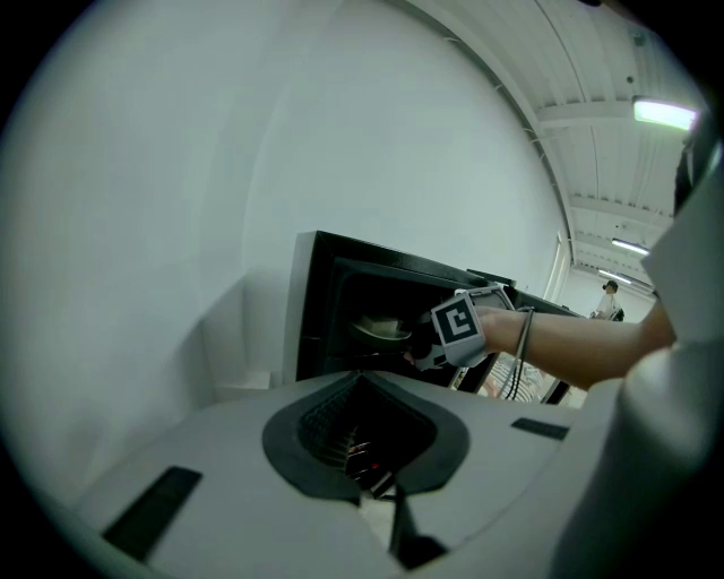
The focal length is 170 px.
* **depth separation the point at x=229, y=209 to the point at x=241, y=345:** 14.7 cm
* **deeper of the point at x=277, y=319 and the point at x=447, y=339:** The point at x=277, y=319
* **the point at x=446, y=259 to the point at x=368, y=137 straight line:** 66.9 cm
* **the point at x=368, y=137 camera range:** 52.1 cm
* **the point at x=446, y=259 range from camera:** 83.2 cm
